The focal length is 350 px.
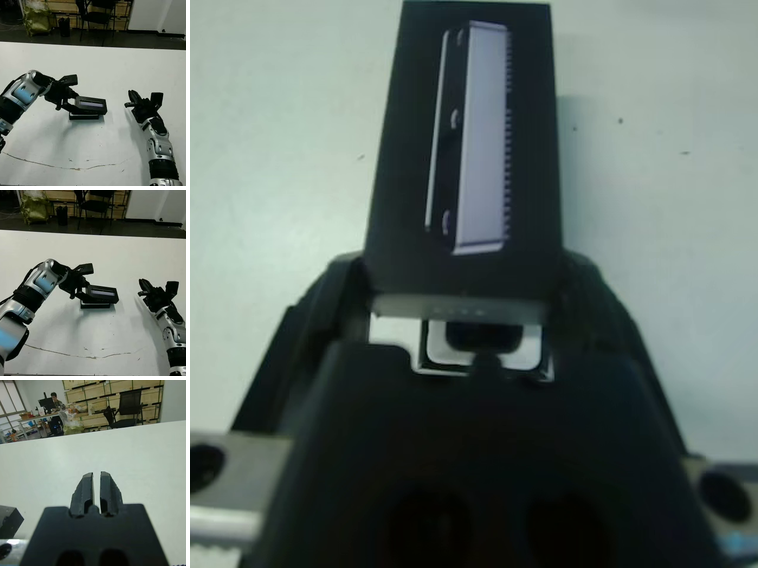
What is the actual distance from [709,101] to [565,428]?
0.591 ft

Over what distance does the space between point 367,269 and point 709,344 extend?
0.142m

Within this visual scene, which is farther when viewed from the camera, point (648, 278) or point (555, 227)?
point (648, 278)

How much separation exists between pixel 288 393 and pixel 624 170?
0.159 metres

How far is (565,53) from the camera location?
16.9cm

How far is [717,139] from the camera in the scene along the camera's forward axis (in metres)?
0.161

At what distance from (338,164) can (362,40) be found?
0.065 metres

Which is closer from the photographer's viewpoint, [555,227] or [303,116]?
[555,227]

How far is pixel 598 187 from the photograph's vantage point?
160 millimetres

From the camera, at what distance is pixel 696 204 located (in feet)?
0.517

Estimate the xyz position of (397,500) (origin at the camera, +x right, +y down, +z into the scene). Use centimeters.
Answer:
(-0.9, 2.5, 4.0)

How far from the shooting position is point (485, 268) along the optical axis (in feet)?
0.307

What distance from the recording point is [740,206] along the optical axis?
6.16 inches

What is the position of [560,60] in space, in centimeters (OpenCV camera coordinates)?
(4.1, -10.6, 16.9)

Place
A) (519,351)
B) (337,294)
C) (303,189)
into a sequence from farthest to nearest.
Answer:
(303,189)
(519,351)
(337,294)

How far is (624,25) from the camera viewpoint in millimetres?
170

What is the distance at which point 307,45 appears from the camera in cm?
17.3

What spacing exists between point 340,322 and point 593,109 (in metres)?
0.152

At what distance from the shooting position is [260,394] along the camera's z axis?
0.200ft

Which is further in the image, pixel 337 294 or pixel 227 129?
pixel 227 129

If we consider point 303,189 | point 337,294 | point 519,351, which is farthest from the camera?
point 303,189

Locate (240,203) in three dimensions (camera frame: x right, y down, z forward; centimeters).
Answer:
(-11.3, -3.9, 16.4)

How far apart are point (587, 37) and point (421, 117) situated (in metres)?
0.117
